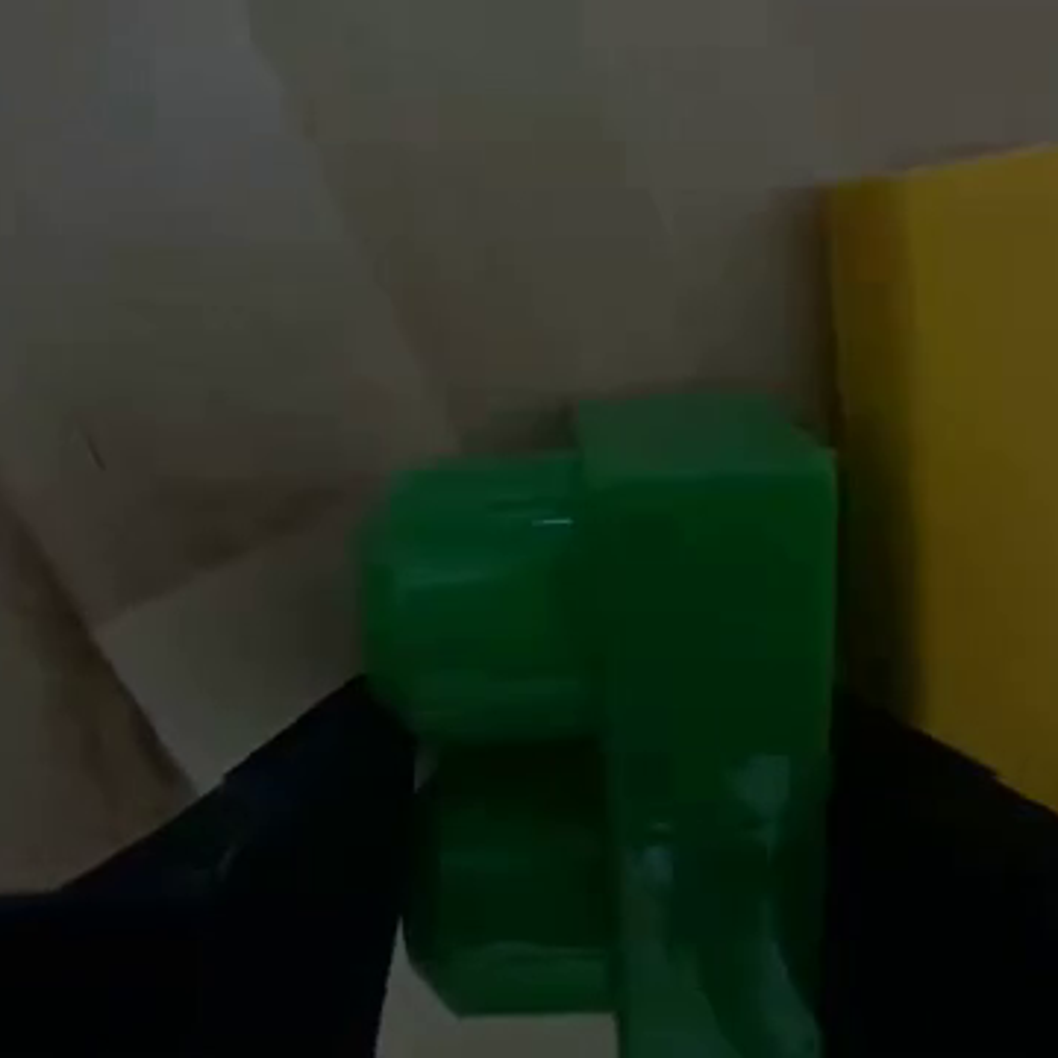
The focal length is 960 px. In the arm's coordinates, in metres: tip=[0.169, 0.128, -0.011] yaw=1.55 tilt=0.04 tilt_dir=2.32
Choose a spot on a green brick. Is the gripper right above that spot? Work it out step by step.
Green brick: at (618, 692)
Spot straight below the gripper: (585, 695)
Error right in the picture ≈ -0.001 m
Error up in the picture ≈ 0.016 m
Picture right, in the arm's axes = (cos(yaw), sin(yaw)) = (cos(1.55), sin(1.55)) = (0.021, 1.000)
Picture up, in the arm's axes = (-sin(yaw), cos(yaw)) = (-1.000, 0.021)
Move = error right * picture right + error up * picture up = -0.001 * (0.021, 1.000) + 0.016 * (-1.000, 0.021) = (-0.016, -0.001) m
New position = tip + move = (0.169, 0.128) + (-0.016, -0.001) = (0.153, 0.127) m
Length of the move = sqrt((-0.016)^2 + (-0.001)^2) = 0.016 m
Lined up (within 0.02 m)? 0.016 < 0.02, so yes
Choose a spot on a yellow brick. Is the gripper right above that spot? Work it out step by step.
Yellow brick: at (980, 468)
Spot straight below the gripper: (585, 695)
Error right in the picture ≈ 0.033 m
Error up in the picture ≈ 0.031 m
Picture right, in the arm's axes = (cos(yaw), sin(yaw)) = (cos(1.55), sin(1.55)) = (0.021, 1.000)
Picture up, in the arm's axes = (-sin(yaw), cos(yaw)) = (-1.000, 0.021)
Move = error right * picture right + error up * picture up = 0.033 * (0.021, 1.000) + 0.031 * (-1.000, 0.021) = (-0.030, 0.034) m
New position = tip + move = (0.169, 0.128) + (-0.030, 0.034) = (0.139, 0.162) m
Length of the move = sqrt((-0.030)^2 + 0.034^2) = 0.045 m
Lined up (within 0.02 m)? 0.045 >= 0.02, so no
